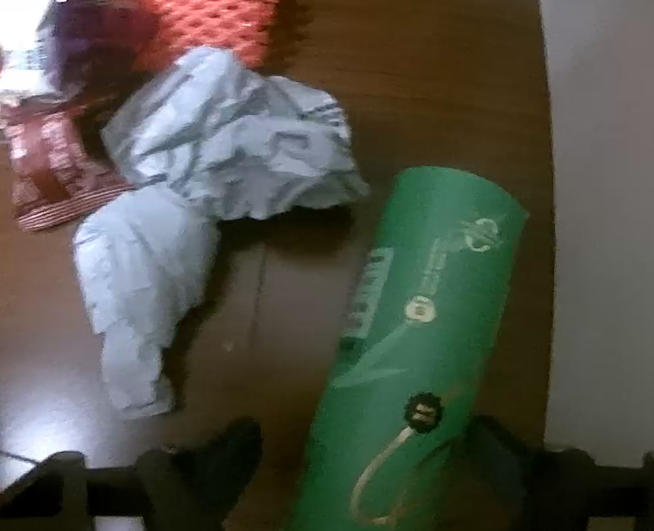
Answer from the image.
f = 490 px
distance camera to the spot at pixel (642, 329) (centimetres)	12.3
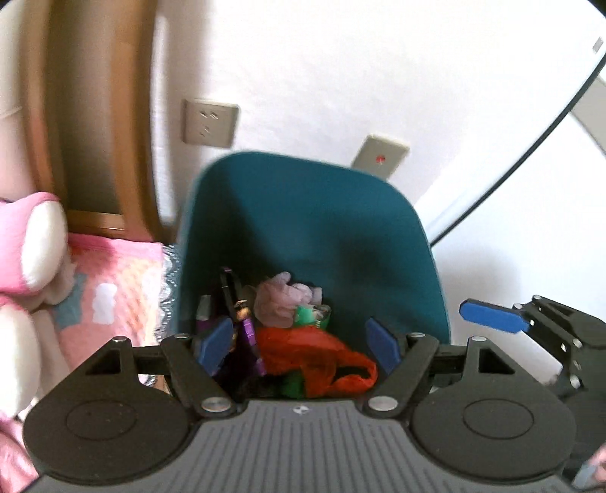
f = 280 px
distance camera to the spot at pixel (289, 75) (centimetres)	32.9
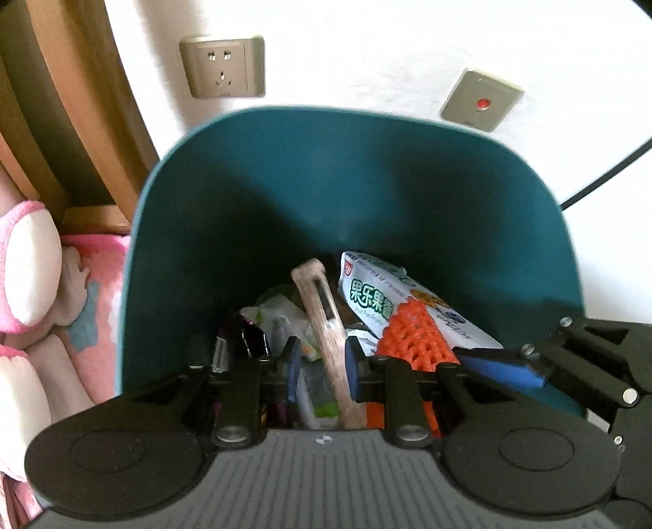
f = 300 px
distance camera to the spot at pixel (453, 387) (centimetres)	7.7
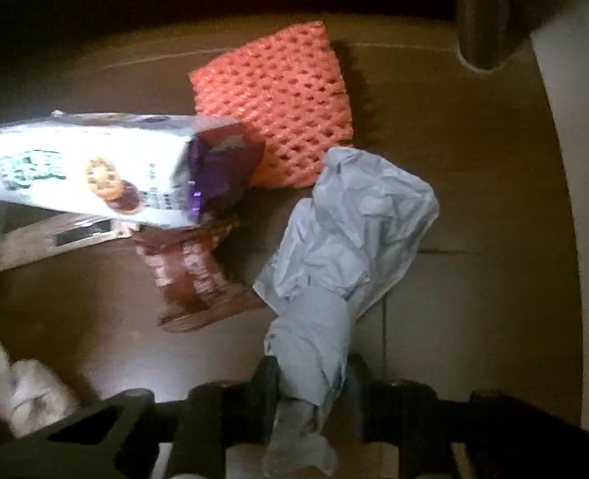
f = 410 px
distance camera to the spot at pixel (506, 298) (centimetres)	21.6
